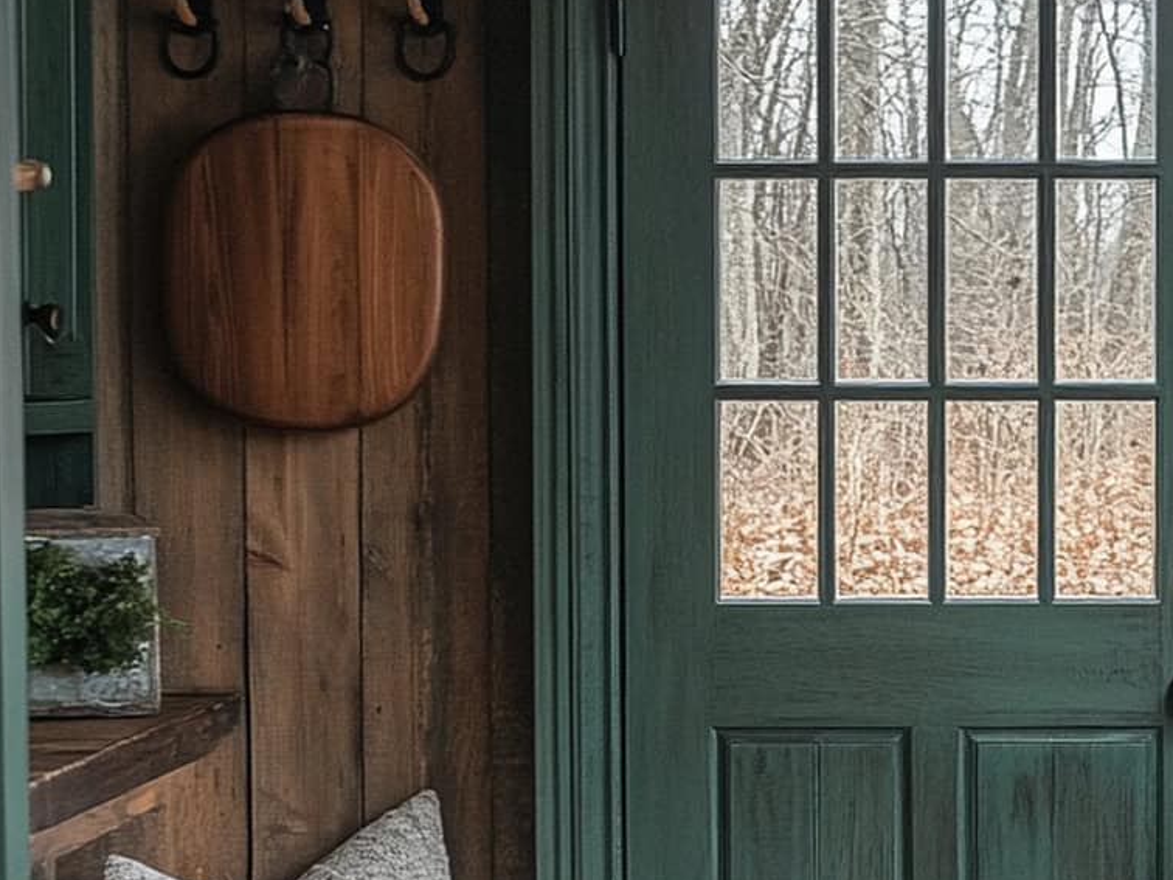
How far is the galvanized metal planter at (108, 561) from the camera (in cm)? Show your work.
Opposite edges: (92, 512), (96, 715)
True span ~ 24.5 cm
Span in pixels = sqrt((96 - 92)**2 + (715 - 512)**2) = 203 px
Focal length ~ 2480 px
Distance = focal length * true span / span in pixels = 2480 * 24.5 / 203 = 299.3 cm
